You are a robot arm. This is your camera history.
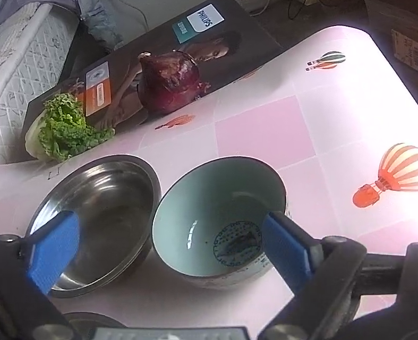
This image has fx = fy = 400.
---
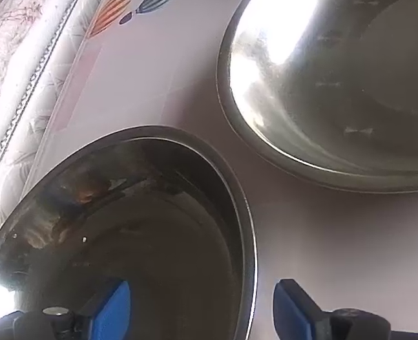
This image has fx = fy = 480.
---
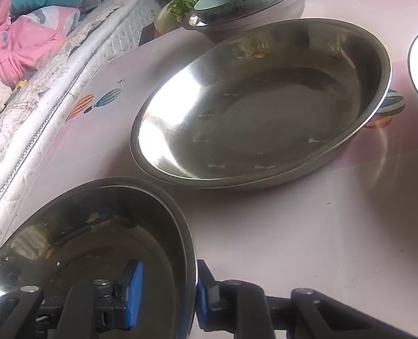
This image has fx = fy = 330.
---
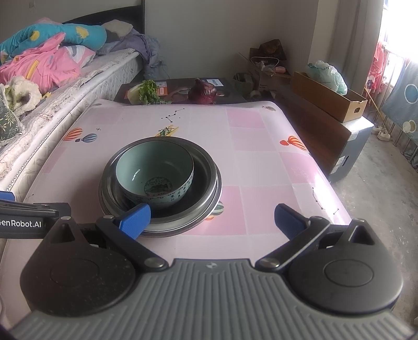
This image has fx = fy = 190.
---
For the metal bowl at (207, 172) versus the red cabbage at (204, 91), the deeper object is the red cabbage.
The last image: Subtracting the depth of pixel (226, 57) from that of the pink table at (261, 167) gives -134.0 centimetres.
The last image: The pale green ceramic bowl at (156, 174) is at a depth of 31.1 centimetres.
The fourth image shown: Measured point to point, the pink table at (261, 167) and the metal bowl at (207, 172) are 13.8 centimetres apart.
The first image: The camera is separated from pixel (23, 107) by 102.7 centimetres.
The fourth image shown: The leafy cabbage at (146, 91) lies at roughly 61.6 centimetres from the camera.
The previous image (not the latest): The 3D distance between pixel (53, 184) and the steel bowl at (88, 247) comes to 16.8 centimetres.
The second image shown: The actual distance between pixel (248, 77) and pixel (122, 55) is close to 18.6 centimetres.
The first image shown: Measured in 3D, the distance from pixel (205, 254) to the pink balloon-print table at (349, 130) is 18.4 centimetres.
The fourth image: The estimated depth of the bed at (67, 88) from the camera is 57.4 centimetres.
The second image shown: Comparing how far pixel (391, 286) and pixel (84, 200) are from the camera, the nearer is pixel (391, 286).
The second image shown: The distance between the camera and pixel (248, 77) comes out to 22.8 centimetres.
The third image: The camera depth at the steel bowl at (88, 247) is 19.3 centimetres.
